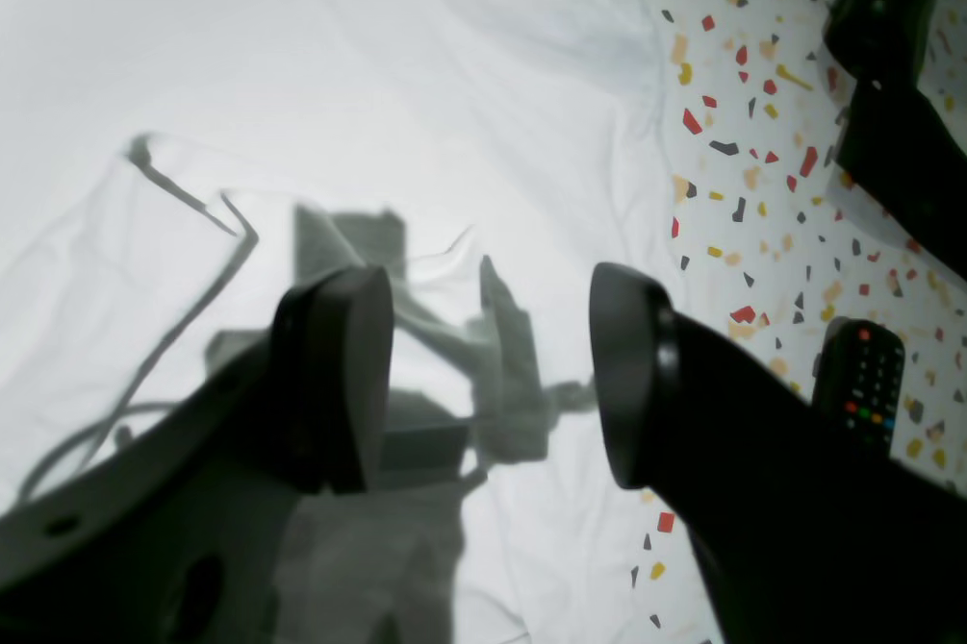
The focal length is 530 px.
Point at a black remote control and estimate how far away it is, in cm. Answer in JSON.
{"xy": [855, 394], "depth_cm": 28.9}
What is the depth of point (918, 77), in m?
0.35
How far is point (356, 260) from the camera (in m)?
0.21
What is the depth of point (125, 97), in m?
0.19
